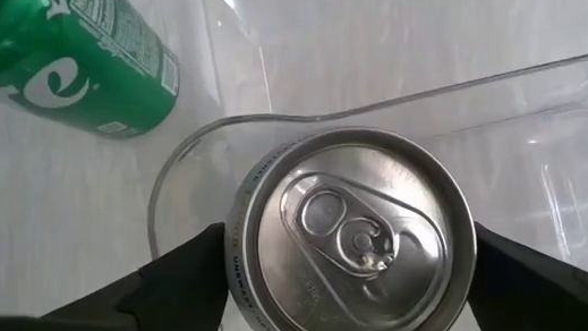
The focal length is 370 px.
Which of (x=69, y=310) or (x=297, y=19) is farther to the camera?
(x=297, y=19)

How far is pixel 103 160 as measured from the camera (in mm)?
218

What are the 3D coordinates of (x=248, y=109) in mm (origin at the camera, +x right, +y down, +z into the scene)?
(-26, -33, 219)

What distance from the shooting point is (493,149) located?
0.702ft

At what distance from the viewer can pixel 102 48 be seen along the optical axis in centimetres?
14.0

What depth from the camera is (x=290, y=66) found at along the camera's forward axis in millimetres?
222

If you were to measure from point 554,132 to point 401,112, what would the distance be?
0.095 metres

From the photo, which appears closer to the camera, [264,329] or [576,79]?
[264,329]

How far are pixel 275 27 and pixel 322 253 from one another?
0.173 metres

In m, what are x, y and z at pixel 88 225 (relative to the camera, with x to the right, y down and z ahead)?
(-0.116, 0.034, 0.214)

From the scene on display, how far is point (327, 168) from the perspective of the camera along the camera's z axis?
0.301 feet

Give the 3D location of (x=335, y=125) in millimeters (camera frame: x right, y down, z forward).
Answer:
(25, -24, 217)

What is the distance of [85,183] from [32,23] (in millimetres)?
126

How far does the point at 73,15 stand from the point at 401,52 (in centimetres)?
17.0

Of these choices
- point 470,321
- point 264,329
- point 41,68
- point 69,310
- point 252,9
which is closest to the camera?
point 69,310

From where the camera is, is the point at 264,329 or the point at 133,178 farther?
the point at 133,178

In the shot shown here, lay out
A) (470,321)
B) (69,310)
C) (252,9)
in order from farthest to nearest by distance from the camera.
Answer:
(252,9), (470,321), (69,310)

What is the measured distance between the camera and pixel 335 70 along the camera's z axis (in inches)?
8.70

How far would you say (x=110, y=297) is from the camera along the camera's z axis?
0.064 m

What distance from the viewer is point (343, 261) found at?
8.7cm

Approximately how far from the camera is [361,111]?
0.715ft

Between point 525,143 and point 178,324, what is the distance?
0.220m

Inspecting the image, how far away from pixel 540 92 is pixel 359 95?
0.112 meters
